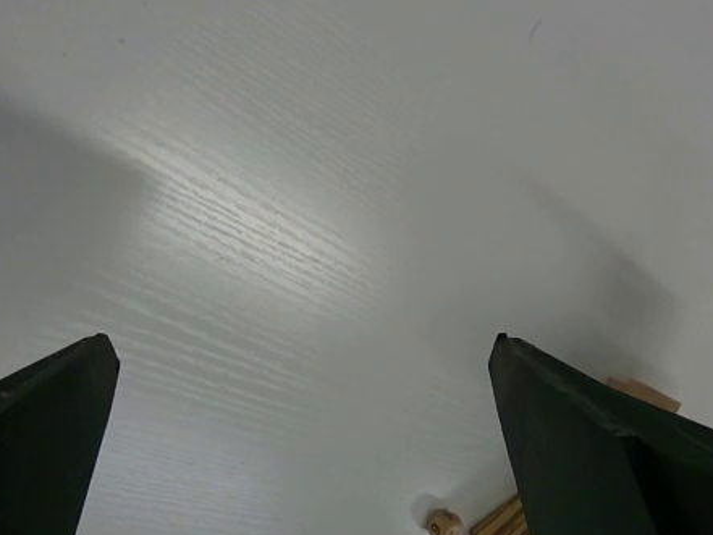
How much farther from the camera is the spot at pixel (639,176) than the spot at pixel (358,424)? Report lengths in metres.
~0.078 m
How much farther from the camera is the spot at pixel (427,240) than the spot at pixel (610,459)? Report lengths in metres.
~0.244 m
What distance separates the spot at pixel (438,338) from the camera? Report lengths in metres.
~0.352 m
